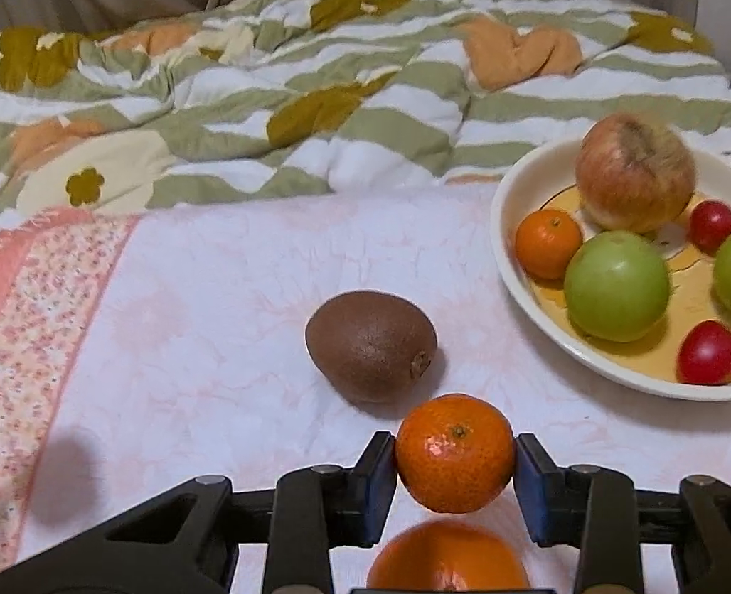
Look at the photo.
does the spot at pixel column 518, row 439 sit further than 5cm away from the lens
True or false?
True
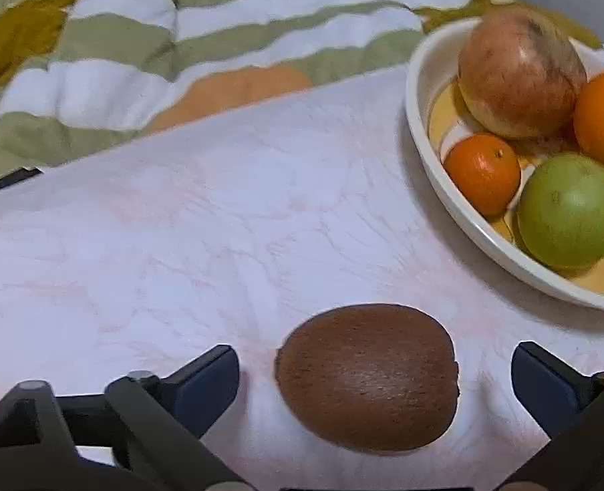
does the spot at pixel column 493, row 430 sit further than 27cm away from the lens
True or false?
False
